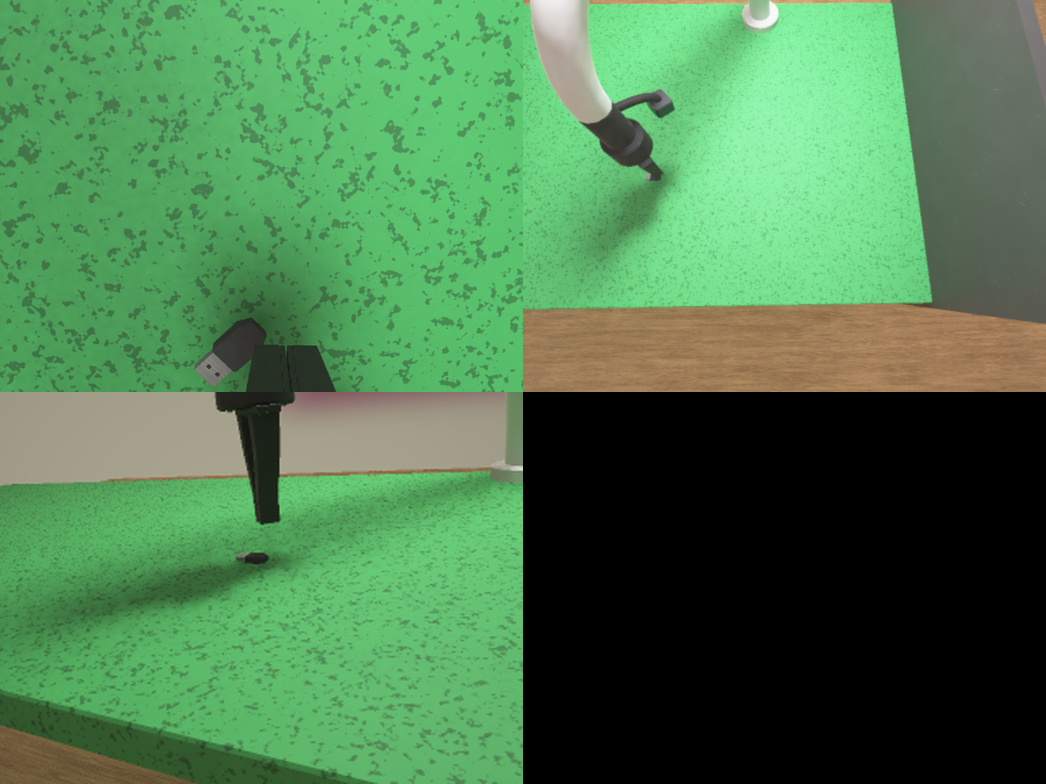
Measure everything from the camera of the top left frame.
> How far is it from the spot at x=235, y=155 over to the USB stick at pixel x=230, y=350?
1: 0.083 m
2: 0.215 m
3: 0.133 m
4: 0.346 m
1
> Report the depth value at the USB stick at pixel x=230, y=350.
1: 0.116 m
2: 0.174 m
2
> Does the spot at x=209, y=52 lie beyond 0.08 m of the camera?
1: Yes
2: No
1
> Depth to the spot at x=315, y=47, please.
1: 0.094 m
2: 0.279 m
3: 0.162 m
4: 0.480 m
3
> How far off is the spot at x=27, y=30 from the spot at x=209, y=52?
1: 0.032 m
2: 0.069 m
2
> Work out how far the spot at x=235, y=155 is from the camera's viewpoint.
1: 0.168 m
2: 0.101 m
1
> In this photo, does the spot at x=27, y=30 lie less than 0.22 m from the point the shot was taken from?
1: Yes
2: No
1
